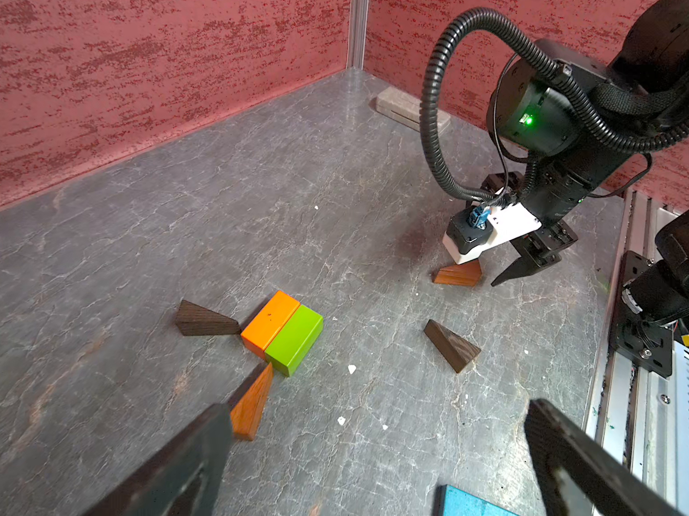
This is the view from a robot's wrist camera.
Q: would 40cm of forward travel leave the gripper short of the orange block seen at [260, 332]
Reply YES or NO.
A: NO
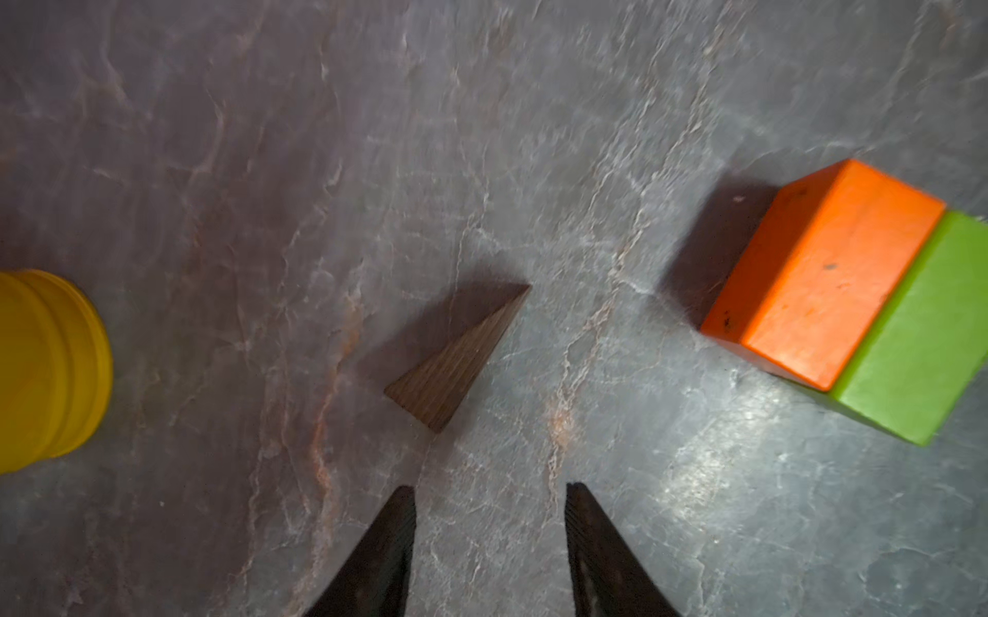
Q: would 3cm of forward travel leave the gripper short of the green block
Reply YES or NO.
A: NO
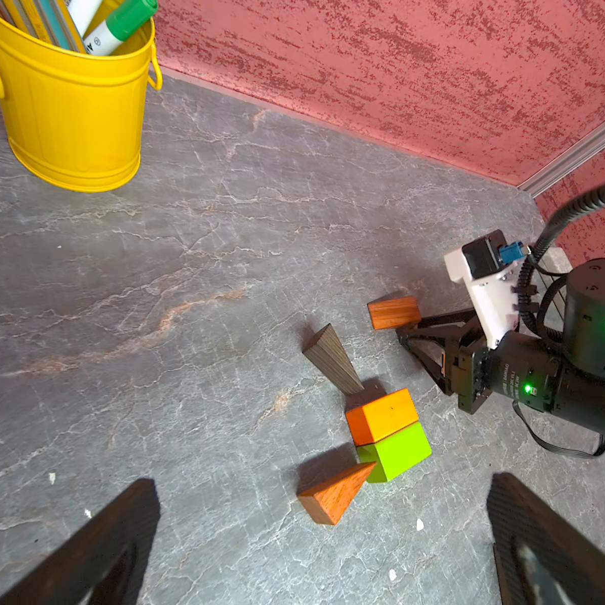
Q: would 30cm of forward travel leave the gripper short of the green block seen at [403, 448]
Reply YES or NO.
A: NO
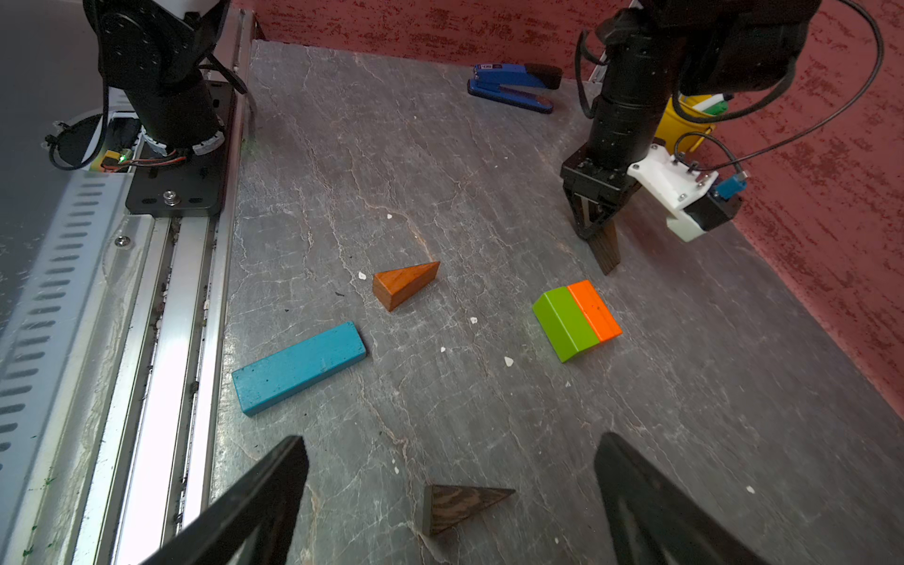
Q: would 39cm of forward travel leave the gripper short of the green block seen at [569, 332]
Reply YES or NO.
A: NO
